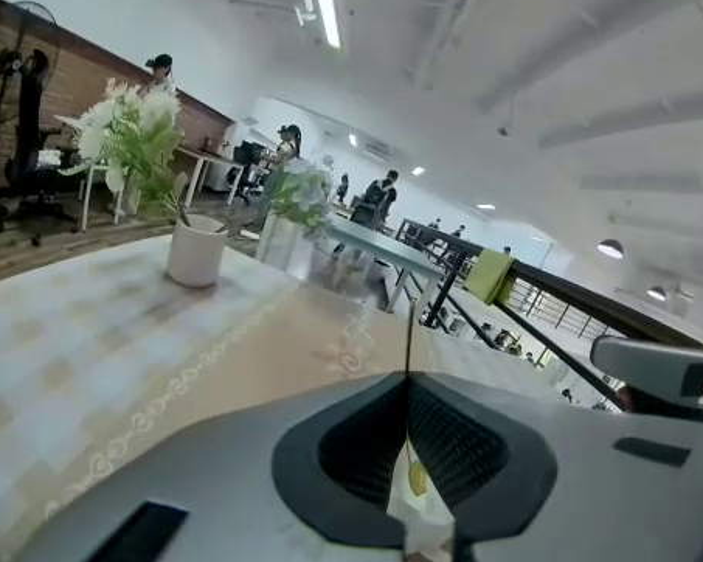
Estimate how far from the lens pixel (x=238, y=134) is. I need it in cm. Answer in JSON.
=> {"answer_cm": 271.7}
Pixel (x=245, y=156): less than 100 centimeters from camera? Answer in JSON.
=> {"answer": false}
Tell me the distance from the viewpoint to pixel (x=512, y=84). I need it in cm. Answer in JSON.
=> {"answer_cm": 150.4}
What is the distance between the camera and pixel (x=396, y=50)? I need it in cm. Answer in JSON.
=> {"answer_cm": 183.0}
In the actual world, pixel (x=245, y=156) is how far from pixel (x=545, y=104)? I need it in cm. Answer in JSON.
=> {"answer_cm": 369.5}
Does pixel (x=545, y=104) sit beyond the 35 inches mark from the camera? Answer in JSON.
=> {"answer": true}
